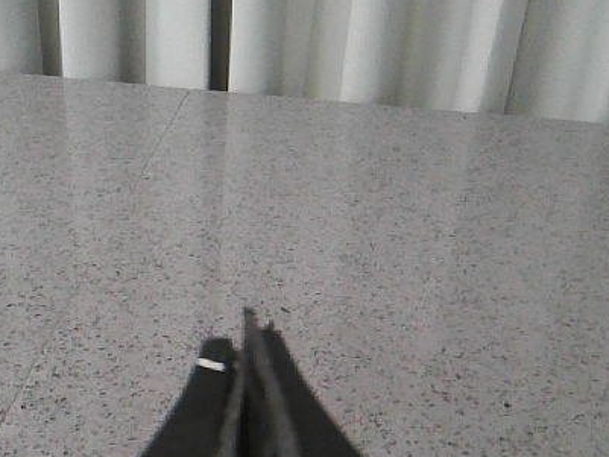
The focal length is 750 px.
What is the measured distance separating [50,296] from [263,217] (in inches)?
6.44

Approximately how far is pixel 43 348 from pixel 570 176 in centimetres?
43.8

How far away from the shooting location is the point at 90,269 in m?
0.45

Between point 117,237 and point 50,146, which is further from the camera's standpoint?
point 50,146

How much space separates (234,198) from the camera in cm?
54.6

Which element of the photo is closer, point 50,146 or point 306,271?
point 306,271

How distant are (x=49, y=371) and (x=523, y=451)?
0.23 meters

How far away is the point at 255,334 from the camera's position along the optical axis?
11.6 cm

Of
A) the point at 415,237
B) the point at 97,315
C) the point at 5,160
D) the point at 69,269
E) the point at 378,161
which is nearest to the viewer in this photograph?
the point at 97,315

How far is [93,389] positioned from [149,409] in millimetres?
31

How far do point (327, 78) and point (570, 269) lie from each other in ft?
1.12

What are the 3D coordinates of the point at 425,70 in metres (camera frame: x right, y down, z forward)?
(0.120, -0.157, 0.753)

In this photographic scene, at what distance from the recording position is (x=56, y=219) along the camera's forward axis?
0.50m

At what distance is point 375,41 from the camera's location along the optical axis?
2.361ft

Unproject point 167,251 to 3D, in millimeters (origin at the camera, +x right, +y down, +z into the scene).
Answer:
(-88, 15, 476)

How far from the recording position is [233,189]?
56.0 centimetres

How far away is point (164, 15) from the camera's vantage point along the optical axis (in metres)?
0.72

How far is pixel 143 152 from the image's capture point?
0.60 meters

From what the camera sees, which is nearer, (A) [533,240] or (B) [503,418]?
(B) [503,418]

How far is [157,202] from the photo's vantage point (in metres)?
0.53

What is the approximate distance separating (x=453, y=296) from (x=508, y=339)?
0.145 ft

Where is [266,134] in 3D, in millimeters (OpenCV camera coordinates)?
(-33, -83, 657)

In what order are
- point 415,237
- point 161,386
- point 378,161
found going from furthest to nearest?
point 378,161 > point 415,237 > point 161,386
